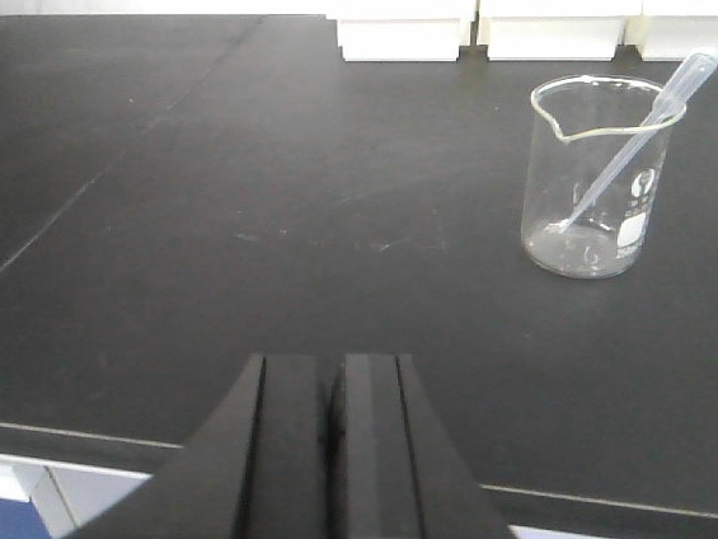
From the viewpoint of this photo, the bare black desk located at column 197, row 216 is 440 mm away.
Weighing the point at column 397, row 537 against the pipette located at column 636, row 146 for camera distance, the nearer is the point at column 397, row 537.
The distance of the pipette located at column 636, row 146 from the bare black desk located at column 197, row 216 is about 282 mm.
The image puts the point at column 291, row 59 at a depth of 713 mm.
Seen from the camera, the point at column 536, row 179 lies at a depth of 350 mm.
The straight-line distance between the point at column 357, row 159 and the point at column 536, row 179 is 181 mm.
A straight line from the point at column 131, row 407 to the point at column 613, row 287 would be 259 mm long.
